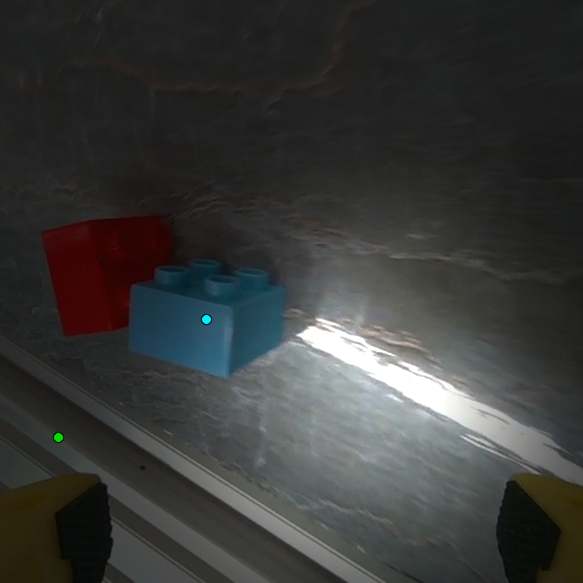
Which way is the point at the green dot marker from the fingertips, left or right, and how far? Approximately 9.7 centimetres left.
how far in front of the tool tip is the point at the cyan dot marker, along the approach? Around 5.3 centimetres to go.
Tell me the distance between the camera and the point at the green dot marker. The depth is 21.6 centimetres.
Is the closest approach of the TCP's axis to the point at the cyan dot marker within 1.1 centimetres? no
